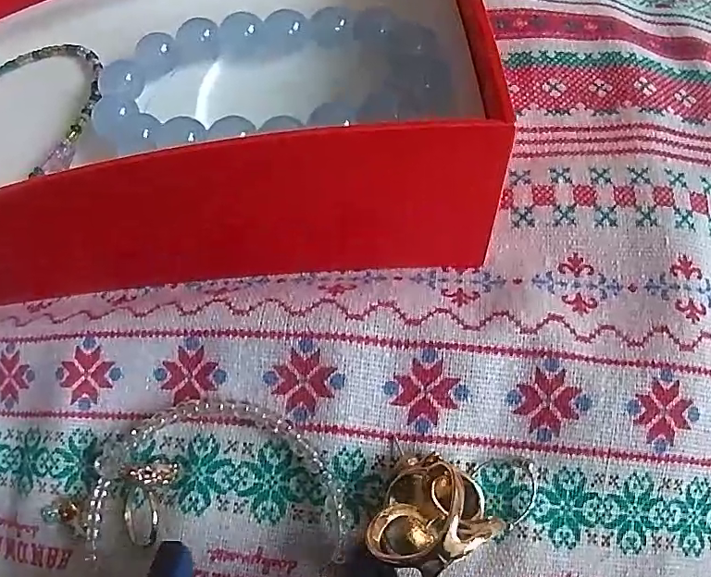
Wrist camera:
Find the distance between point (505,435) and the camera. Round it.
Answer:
12 cm.
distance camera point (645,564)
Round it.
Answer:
11 cm.
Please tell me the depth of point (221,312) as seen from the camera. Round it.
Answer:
14 cm.
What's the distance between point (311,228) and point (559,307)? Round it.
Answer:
6 cm.
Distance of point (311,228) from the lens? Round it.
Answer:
12 cm.
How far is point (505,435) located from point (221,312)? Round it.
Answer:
7 cm.
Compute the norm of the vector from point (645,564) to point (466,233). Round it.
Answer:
8 cm.
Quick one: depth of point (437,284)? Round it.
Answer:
14 cm.
